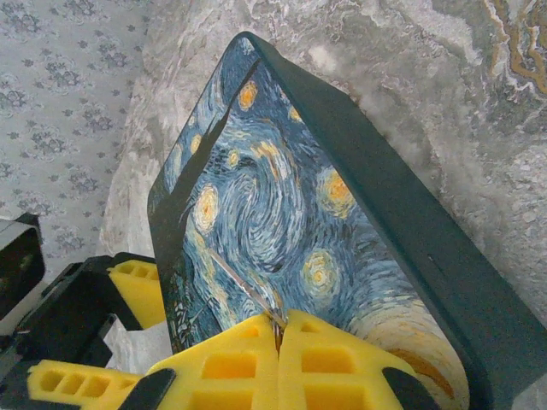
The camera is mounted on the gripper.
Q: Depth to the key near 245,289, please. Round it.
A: 12 centimetres
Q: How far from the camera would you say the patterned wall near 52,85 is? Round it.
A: 54 centimetres
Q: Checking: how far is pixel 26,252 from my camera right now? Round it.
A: 19 centimetres
